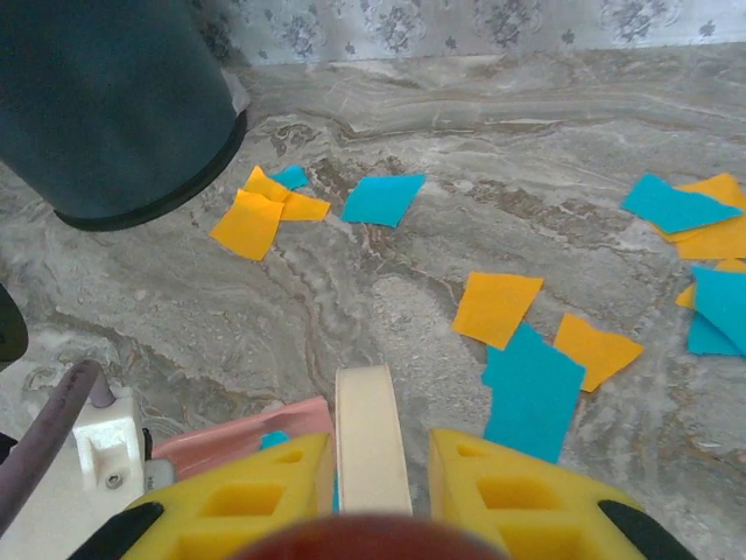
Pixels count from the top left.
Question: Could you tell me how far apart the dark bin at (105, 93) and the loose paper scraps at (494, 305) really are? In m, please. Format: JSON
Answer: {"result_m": 0.344}

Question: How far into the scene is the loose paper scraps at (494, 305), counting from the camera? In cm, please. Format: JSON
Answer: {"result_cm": 31.4}

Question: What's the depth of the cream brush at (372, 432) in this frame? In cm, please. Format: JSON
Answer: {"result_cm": 15.5}

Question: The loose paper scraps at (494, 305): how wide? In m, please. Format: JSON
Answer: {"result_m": 0.045}

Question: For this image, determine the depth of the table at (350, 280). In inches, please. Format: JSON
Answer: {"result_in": 13.9}

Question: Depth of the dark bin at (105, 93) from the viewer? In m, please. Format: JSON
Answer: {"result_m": 0.360}

